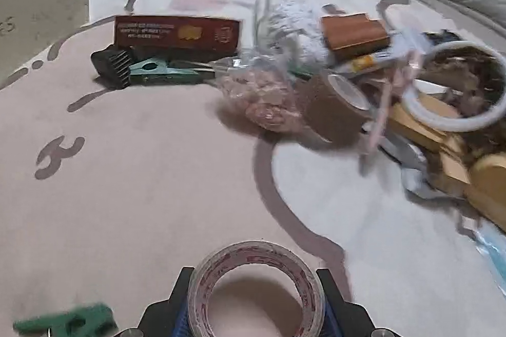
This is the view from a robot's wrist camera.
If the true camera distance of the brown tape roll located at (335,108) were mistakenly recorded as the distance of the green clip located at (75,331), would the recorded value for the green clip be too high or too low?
Too high

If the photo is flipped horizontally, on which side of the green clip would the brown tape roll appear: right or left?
Left

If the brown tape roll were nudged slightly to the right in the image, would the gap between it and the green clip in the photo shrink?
No

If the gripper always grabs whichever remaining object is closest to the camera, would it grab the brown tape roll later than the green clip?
Yes

